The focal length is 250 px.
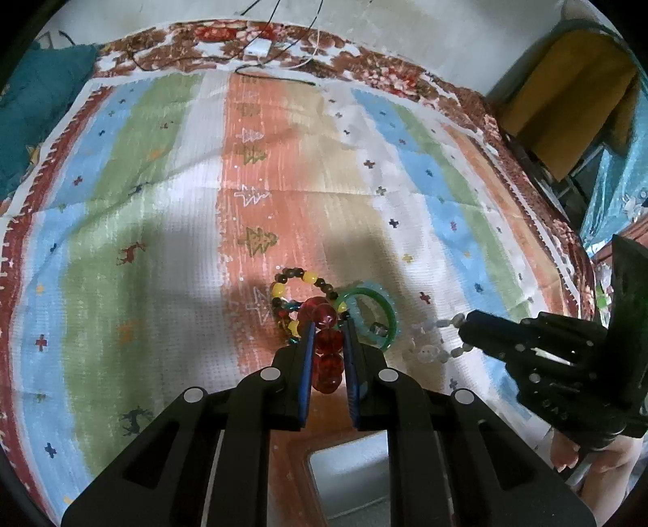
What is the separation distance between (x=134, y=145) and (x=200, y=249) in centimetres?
22.7

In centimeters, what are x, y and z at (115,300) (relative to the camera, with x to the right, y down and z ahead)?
(-20.3, 3.1, 17.1)

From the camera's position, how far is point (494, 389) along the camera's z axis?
26.2 centimetres

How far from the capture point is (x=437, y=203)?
40.6 centimetres

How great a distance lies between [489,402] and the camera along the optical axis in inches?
9.72

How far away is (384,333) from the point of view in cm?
25.5

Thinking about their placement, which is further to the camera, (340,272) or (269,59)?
(269,59)

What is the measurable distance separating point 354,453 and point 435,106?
3.397ft

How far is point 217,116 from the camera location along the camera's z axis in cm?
32.7

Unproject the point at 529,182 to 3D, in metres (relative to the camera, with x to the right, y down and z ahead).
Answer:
(0.890, -0.379, 0.790)

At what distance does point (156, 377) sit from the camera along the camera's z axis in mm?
158

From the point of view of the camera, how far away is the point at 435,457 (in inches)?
1.63

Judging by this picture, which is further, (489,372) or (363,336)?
(489,372)

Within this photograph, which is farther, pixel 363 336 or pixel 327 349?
pixel 363 336

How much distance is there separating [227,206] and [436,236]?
0.303 m

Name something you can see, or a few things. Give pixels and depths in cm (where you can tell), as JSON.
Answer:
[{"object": "pale clear-bead strand", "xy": [431, 353]}, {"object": "striped cloth", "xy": [162, 243], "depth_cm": 21.5}]

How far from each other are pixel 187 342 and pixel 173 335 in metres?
0.014

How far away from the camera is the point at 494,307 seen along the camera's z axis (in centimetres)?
34.4
